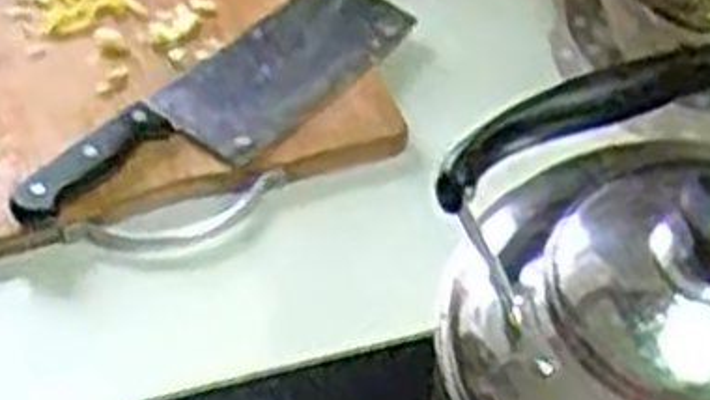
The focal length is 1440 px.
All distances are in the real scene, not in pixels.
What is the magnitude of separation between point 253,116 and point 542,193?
323mm

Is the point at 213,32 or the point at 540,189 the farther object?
the point at 213,32

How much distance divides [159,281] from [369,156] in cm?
15.3

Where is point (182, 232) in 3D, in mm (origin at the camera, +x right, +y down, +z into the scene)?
(-103, 19, 868)

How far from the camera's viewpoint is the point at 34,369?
84.2cm

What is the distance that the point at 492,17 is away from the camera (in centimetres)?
96.3

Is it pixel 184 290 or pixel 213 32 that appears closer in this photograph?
pixel 184 290

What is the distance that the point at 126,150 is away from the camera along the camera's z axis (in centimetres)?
88.4

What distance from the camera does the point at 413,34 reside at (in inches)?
38.17

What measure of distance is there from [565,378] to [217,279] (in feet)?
1.150

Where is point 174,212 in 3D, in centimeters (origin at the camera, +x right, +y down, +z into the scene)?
(-10.8, 0.7, 87.6)

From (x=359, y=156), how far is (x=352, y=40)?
0.332 ft

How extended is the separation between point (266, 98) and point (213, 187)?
0.074 m

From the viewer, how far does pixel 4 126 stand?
0.903 metres

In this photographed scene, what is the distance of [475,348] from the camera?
2.070 feet

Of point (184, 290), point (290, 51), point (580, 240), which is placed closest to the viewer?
point (580, 240)

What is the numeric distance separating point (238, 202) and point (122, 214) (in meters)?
0.070

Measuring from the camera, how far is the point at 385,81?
0.934 m

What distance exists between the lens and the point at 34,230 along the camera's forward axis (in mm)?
852

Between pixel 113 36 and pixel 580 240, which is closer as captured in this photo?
pixel 580 240

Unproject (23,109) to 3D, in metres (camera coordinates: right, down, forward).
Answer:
(-0.209, -0.058, 0.917)

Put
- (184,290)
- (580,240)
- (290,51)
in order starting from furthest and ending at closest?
(290,51)
(184,290)
(580,240)

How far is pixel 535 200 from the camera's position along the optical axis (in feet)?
2.067
